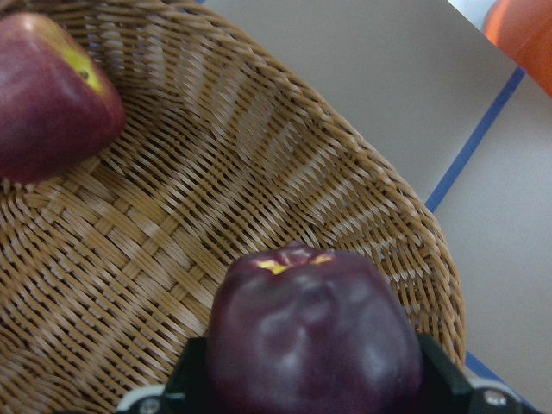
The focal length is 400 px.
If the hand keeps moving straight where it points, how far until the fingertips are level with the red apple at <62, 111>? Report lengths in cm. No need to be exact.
3
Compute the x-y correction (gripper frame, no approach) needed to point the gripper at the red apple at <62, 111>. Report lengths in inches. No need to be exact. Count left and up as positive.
+4, +4
